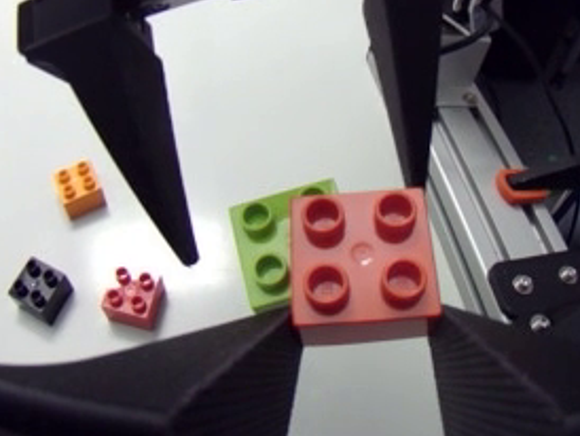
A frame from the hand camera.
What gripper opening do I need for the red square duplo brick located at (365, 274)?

32 millimetres

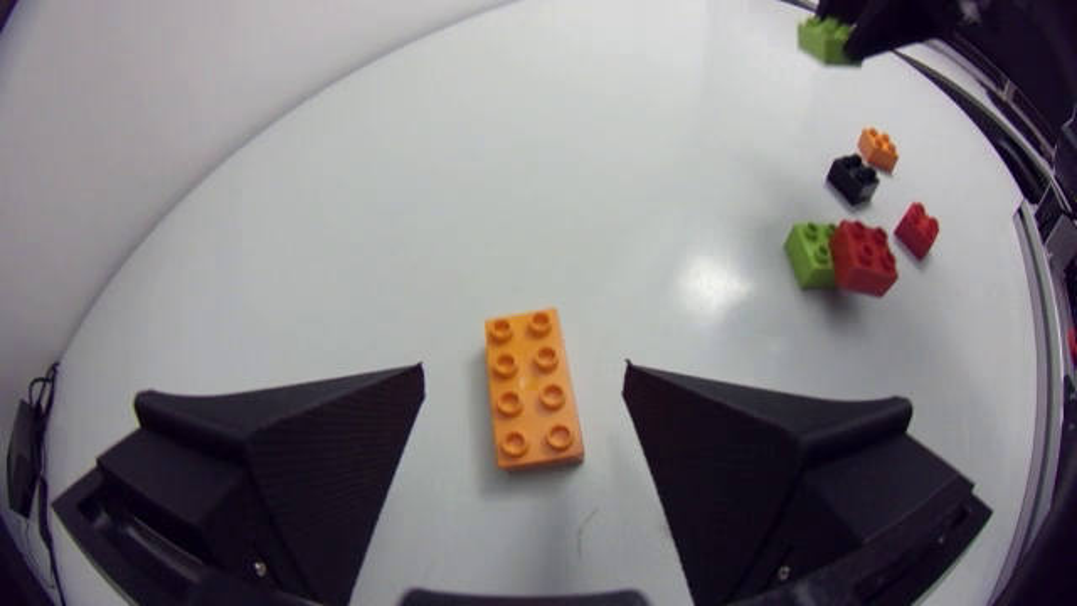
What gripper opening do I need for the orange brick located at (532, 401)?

31 millimetres

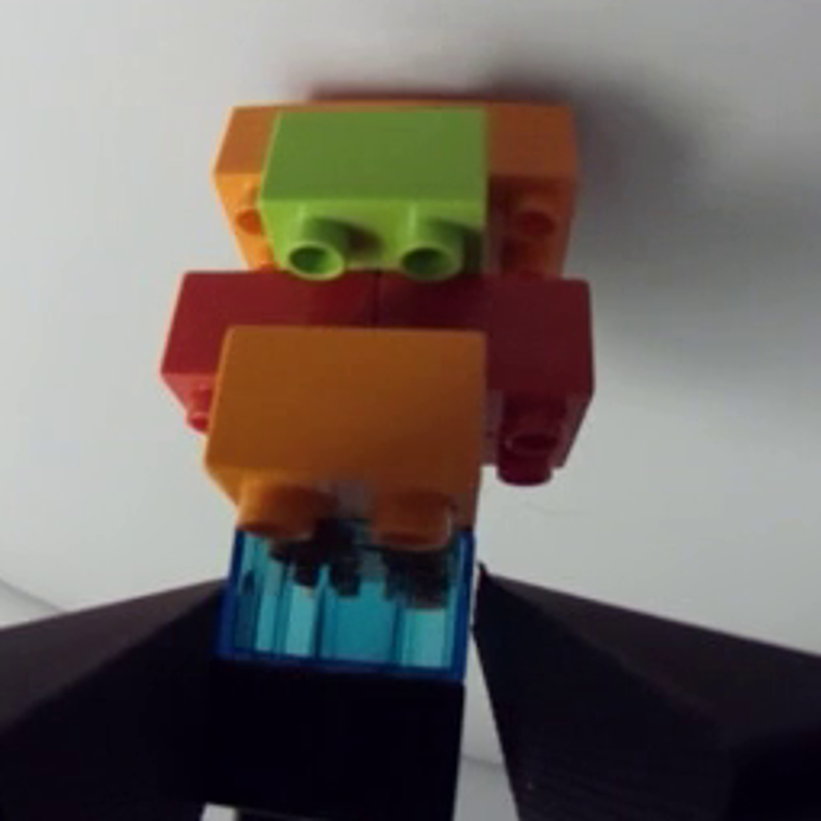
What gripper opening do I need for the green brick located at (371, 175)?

26 millimetres

